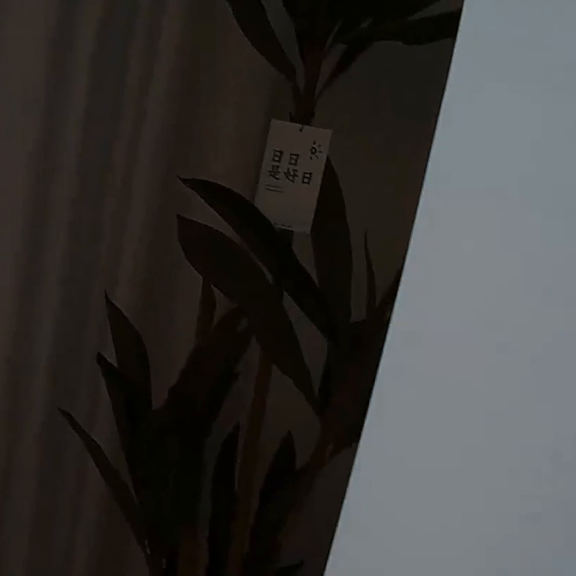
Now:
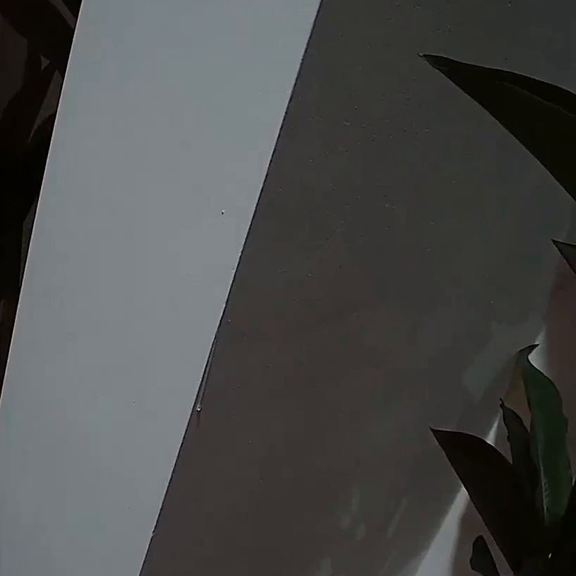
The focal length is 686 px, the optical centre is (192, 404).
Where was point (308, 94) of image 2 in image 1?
out of view
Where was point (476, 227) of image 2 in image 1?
out of view
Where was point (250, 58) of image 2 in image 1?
out of view
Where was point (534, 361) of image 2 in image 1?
out of view
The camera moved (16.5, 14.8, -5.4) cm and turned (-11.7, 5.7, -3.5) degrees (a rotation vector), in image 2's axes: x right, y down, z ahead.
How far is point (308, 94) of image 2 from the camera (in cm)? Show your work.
Same point in image 1: out of view, so can't triangulate
Estimated depth ≈ 35.9 cm
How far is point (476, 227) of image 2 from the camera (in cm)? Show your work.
Same point in image 1: out of view, so can't triangulate
Estimated depth ≈ 57.0 cm
